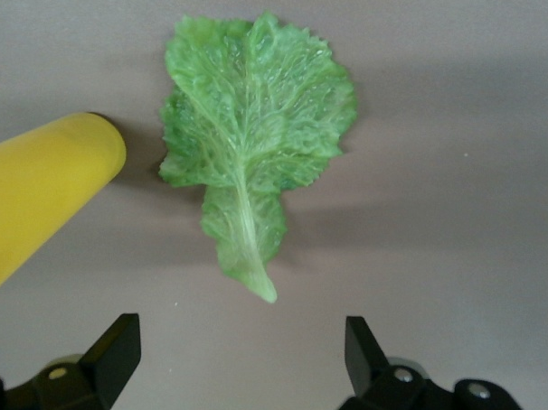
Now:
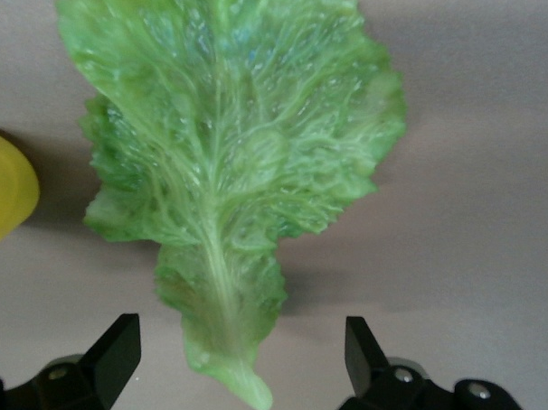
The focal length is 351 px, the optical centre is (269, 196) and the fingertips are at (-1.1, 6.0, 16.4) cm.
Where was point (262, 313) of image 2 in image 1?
[270, 238]
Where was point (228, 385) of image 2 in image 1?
[247, 284]
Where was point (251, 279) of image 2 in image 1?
[263, 214]
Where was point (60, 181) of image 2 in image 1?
[139, 151]
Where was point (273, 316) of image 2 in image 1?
[278, 241]
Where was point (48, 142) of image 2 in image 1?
[135, 125]
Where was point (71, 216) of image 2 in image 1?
[144, 175]
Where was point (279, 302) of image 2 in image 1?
[282, 233]
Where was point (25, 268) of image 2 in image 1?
[107, 215]
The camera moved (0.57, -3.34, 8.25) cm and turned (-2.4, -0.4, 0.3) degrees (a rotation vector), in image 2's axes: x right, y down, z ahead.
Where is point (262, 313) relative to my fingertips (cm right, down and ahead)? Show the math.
In image 1: (270, 238)
Lens distortion: small
Corrected for the turn = (270, 238) rotated by (2.4, 0.4, -0.3) degrees = (273, 223)
Parallax in y = 223 - 313 = -90 px
Pixels from centre = 223 - 196 = 27 px
Depth = (focal length · move down - pixels from centre · move ahead) / parallax = (351 · (-3.34) - 27 · 8.25) / (-90) = (-1172.34 - 222.75) / (-90) = -1395.09 / (-90) = 15.5 cm
Right of the camera = (x - centre x) · depth / focal length = (262 - 269) · 15.5 / 351 = -0.3 cm
Down from the camera = (y - centre y) · depth / focal length = (313 - 196) · 15.5 / 351 = 5.2 cm
Offset = (right, down, depth) - fingertips = (-0.3, 5.2, 15.5) - (-1.1, 6.0, 16.4) = (0.8, -0.8, -0.9) cm
Between the fingers? yes
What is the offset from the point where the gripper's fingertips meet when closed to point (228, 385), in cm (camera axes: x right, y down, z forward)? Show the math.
In image 1: (247, 284)
Lens distortion: small
Corrected for the turn = (247, 284) rotated by (2.4, 0.4, -0.3) degrees = (250, 269)
Parallax in y = 269 - 385 = -116 px
Pixels from centre = 269 - 196 = 73 px
Depth = (focal length · move down - pixels from centre · move ahead) / parallax = (351 · (-3.34) - 73 · 8.25) / (-116) = (-1172.34 - 602.25) / (-116) = -1774.59 / (-116) = 15.3 cm
Right of the camera = (x - centre x) · depth / focal length = (228 - 269) · 15.3 / 351 = -1.8 cm
Down from the camera = (y - centre y) · depth / focal length = (385 - 196) · 15.3 / 351 = 8.2 cm
Offset = (right, down, depth) - fingertips = (-1.8, 8.2, 15.3) - (-1.1, 6.0, 16.4) = (-0.7, 2.2, -1.1) cm
Between the fingers? no
